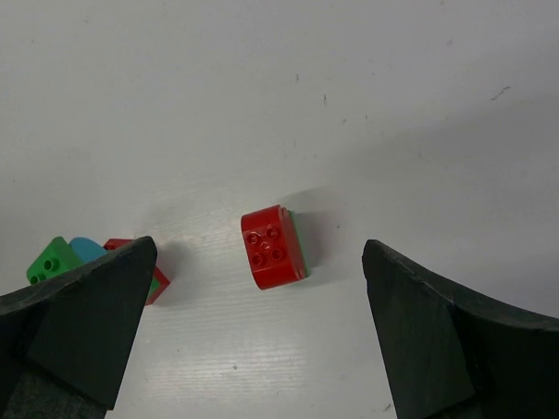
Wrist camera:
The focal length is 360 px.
If the red lego at (276, 259) were turned to face the small green studded plastic brick at (57, 259), would it be facing to the left or right in the photo?
left
Which side of the image centre has room free of the small green studded plastic brick at (57, 259), right or left?
right
